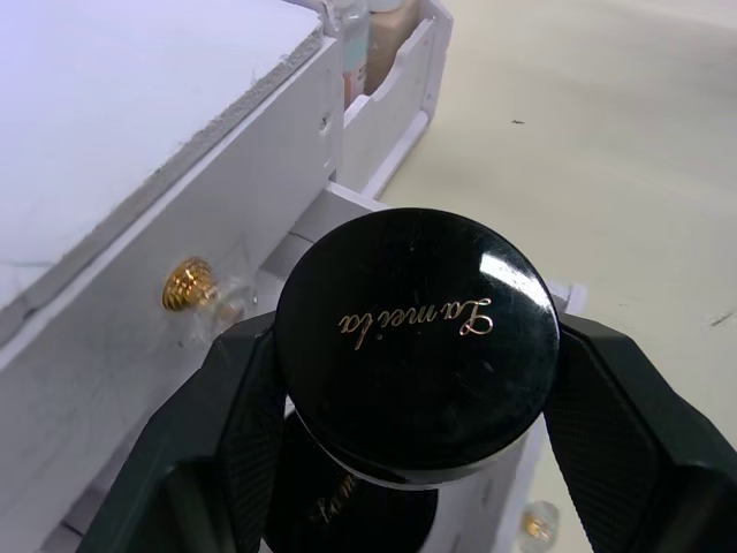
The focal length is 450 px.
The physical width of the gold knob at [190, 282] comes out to 1.4cm.
